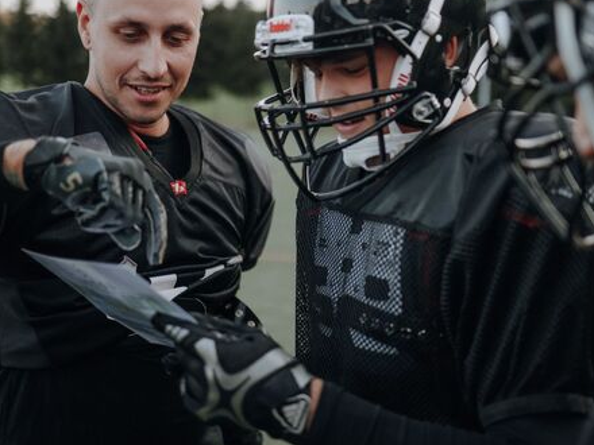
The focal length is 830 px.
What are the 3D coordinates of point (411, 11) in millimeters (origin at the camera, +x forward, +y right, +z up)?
(1792, 249, 461)

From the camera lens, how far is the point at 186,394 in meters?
1.44

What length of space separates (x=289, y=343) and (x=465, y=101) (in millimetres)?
3867

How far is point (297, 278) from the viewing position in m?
2.02

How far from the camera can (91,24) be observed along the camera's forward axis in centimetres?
254

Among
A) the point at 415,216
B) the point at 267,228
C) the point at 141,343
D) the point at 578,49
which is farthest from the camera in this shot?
the point at 267,228

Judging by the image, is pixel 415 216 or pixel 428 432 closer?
pixel 428 432

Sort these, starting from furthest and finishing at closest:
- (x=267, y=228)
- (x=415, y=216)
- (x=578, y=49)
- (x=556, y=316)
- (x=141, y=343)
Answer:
(x=267, y=228) > (x=141, y=343) > (x=415, y=216) > (x=556, y=316) > (x=578, y=49)

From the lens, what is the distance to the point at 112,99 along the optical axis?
241cm

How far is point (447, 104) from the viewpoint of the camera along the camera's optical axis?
70.1 inches

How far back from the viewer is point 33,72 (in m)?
39.5

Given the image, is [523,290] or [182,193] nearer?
[523,290]

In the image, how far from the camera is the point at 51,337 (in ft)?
7.07

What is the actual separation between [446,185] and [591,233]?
0.33 m

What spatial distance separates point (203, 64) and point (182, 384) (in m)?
40.6

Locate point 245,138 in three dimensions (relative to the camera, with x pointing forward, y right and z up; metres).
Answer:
(2.72, -0.17, 0.27)

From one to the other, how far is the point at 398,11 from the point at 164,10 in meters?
0.89

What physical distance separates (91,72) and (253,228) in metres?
0.67

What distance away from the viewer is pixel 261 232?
104 inches

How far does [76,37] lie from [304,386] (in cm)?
3930

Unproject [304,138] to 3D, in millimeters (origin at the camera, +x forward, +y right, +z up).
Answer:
(1859, 17, 189)

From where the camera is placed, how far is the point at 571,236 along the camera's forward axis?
47.6 inches

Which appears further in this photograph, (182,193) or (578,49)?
(182,193)
